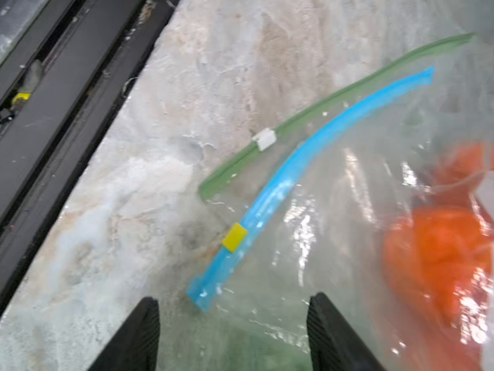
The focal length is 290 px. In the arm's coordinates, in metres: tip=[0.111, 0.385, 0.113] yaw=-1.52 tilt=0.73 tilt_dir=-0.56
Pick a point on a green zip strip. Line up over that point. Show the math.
Green zip strip: at (212, 185)
Going straight down, the gripper lands at: (156, 246)
Gap right in the picture: about 0.038 m
Gap up in the picture: about 0.037 m
Picture right, in the arm's axes = (cos(yaw), sin(yaw)) = (cos(-1.52), sin(-1.52)) = (0.051, -0.999)
Picture up, in the arm's axes = (-sin(yaw), cos(yaw)) = (0.999, 0.051)
Move = gap right * picture right + gap up * picture up = 0.038 * (0.051, -0.999) + 0.037 * (0.999, 0.051) = (0.039, -0.036) m
Target = tip + move = (0.111, 0.385) + (0.039, -0.036) = (0.150, 0.349) m
Distance to move = sqrt(0.039^2 + (-0.036)^2) = 0.053 m
Lined up before the move (within 0.02 m)? 0.053 >= 0.02, so no
